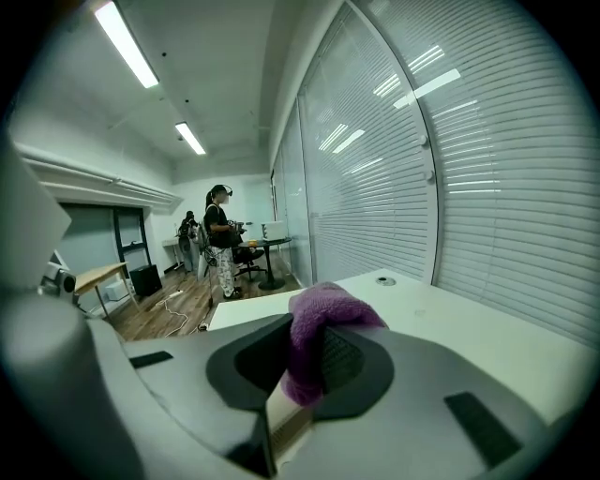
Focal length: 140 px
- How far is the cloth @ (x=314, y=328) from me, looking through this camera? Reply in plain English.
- It's roughly 0.08 meters from the lens.
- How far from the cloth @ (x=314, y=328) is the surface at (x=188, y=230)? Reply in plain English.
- Somewhere around 3.83 meters.
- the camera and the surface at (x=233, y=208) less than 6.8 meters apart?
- yes
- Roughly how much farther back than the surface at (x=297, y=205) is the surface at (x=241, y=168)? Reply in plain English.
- by 2.12 meters
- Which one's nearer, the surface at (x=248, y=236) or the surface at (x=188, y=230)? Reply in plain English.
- The nearer one is the surface at (x=188, y=230).
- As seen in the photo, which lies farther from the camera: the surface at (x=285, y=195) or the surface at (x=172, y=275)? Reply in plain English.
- I'd go with the surface at (x=172, y=275).
